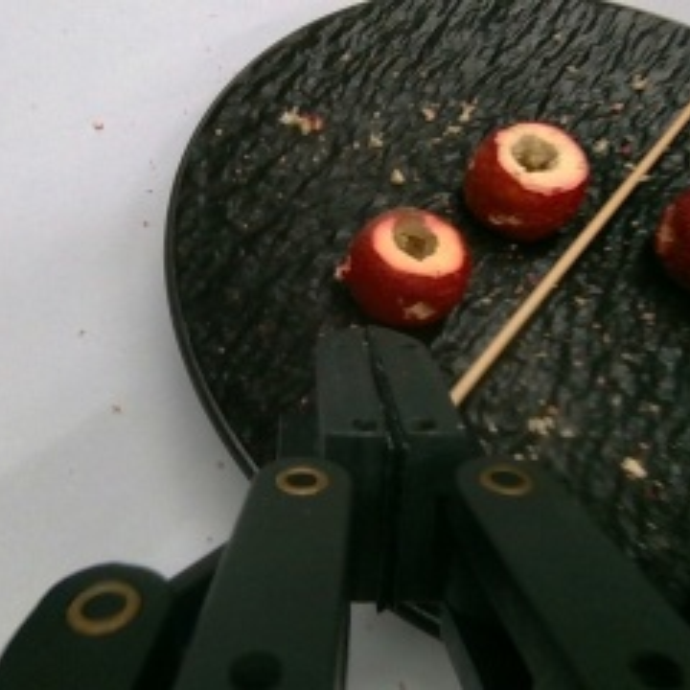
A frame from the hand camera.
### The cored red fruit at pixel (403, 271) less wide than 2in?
Yep

